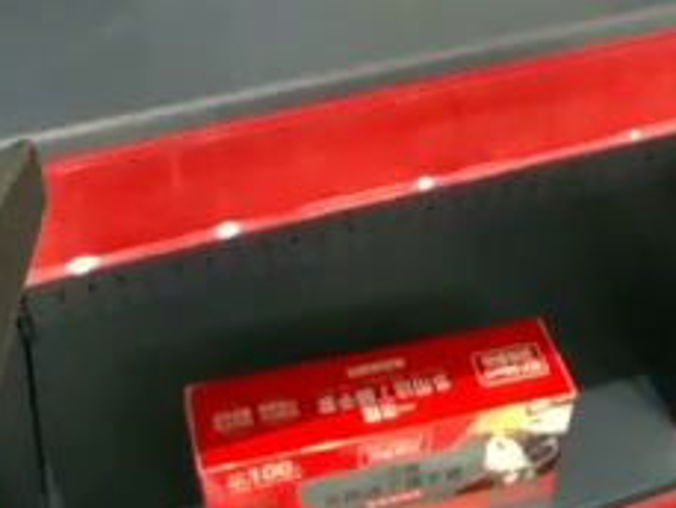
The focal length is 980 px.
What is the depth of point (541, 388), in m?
0.612
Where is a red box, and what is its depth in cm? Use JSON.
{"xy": [379, 441], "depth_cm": 59.4}
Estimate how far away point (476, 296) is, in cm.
83.6
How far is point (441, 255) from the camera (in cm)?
87.2
